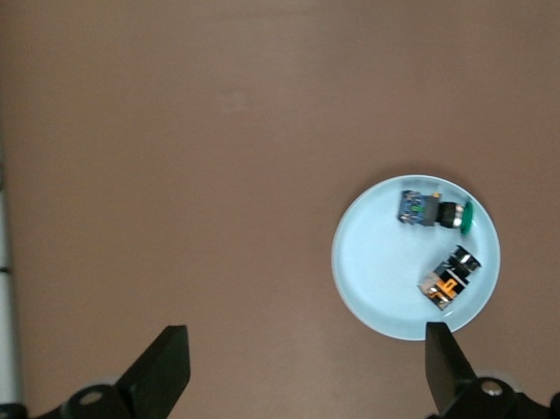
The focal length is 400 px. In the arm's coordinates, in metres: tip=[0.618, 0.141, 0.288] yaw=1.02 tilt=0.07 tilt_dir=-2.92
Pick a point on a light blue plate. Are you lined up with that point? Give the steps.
Light blue plate: at (383, 256)
Where the gripper would land: (338, 227)
Error right in the image ≈ 0.050 m
Error up in the image ≈ -0.035 m
Image right, in the arm's axes = (cos(yaw), sin(yaw)) = (cos(1.02), sin(1.02)) = (0.523, 0.852)
Image up, in the arm's axes = (-sin(yaw), cos(yaw)) = (-0.852, 0.523)
Move = error right × image right + error up × image up = 0.050 × (0.523, 0.852) + (-0.035) × (-0.852, 0.523) = (0.056, 0.024) m
Goal = tip + move = (0.618, 0.141) + (0.056, 0.024) = (0.674, 0.165) m
Length of the move = √(0.056² + 0.024²) = 0.061 m
Lined up (within 0.02 m)? 0.061 ≥ 0.02, so no
